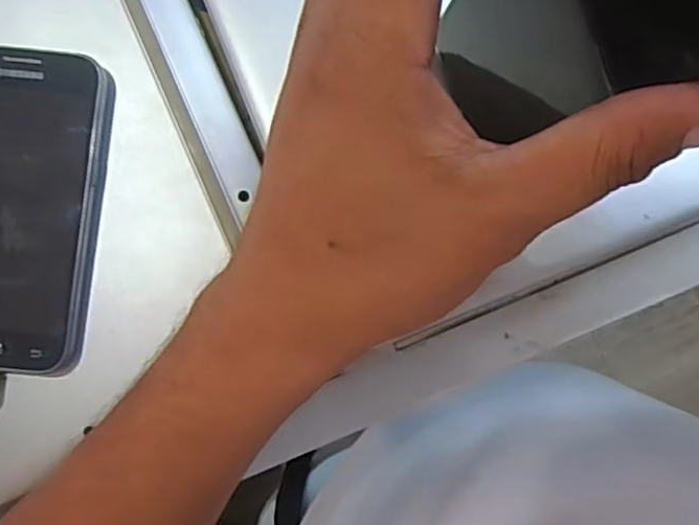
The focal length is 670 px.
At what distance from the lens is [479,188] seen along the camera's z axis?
0.531ft

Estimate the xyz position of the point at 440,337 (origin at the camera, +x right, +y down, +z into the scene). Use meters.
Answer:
(0.040, 0.033, 0.302)

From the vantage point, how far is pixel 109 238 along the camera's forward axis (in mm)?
279

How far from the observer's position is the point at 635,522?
23.0 cm

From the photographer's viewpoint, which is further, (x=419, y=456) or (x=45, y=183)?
(x=419, y=456)

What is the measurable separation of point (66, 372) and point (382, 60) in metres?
0.19

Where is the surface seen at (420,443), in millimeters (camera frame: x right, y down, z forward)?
(34, 89, 332)

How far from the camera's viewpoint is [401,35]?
15.2 centimetres

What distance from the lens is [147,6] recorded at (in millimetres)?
283

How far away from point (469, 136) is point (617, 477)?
16.5 cm

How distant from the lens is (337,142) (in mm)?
161

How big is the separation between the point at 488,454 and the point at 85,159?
21.2 centimetres

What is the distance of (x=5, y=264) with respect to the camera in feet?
0.86

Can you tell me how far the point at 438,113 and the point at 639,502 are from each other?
6.53 inches

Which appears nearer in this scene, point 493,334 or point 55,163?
point 55,163

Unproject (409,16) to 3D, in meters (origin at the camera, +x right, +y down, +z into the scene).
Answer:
(0.013, -0.056, 0.151)

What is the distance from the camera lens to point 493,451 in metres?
0.30

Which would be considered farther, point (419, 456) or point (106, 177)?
point (419, 456)

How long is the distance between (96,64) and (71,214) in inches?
2.49

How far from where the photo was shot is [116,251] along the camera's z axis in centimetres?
27.9

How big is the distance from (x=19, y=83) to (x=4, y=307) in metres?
0.09
